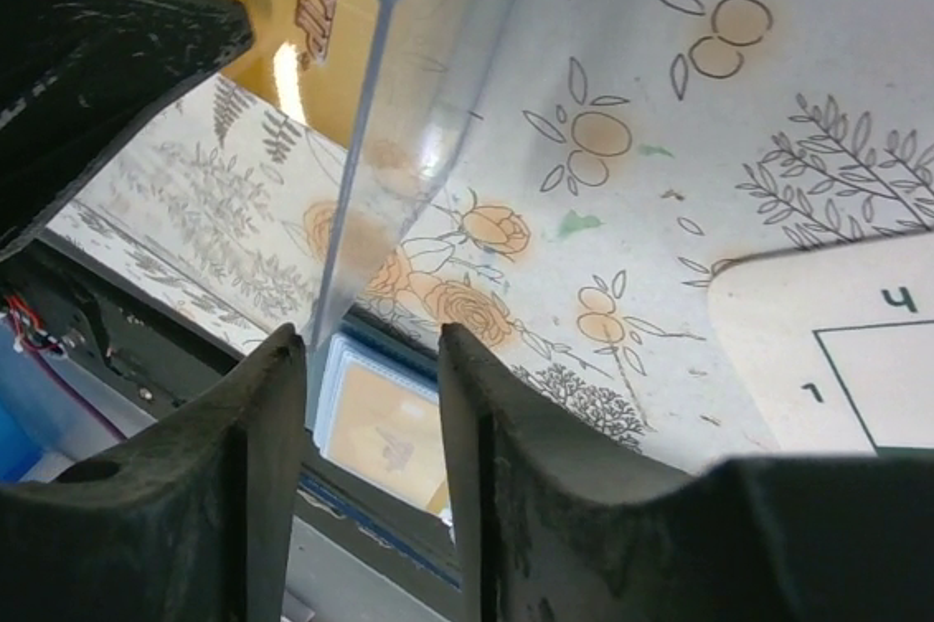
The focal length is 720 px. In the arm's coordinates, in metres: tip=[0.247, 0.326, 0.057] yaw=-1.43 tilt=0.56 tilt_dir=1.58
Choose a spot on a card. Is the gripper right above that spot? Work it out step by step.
Card: at (896, 337)
Where the gripper would land: (487, 188)
Offset right in the picture ≈ 0.092 m
Offset up in the picture ≈ 0.004 m
Picture right, in the arm's axes = (cos(yaw), sin(yaw)) = (cos(-1.43), sin(-1.43)) = (0.140, -0.990)
Picture up, in the arm's axes = (-sin(yaw), cos(yaw)) = (0.990, 0.140)
Move = offset right × picture right + offset up × picture up = 0.092 × (0.140, -0.990) + 0.004 × (0.990, 0.140) = (0.017, -0.091) m
Goal = tip + move = (0.247, 0.326) + (0.017, -0.091) = (0.264, 0.235) m
Length of the move = √(0.017² + (-0.091)²) = 0.093 m
Lined up (within 0.02 m)? 0.093 ≥ 0.02, so no
